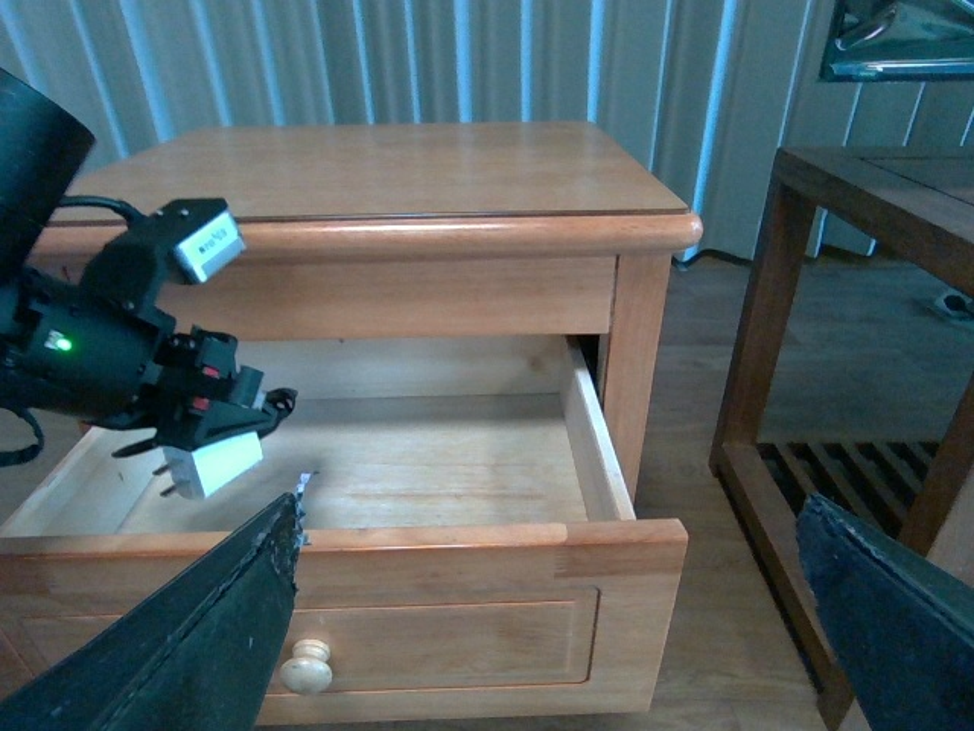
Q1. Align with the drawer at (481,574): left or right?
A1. Left

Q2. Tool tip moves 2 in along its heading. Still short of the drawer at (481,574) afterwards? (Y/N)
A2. Y

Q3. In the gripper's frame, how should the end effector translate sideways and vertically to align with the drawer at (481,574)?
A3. 0.4 in to the left, 6.2 in down

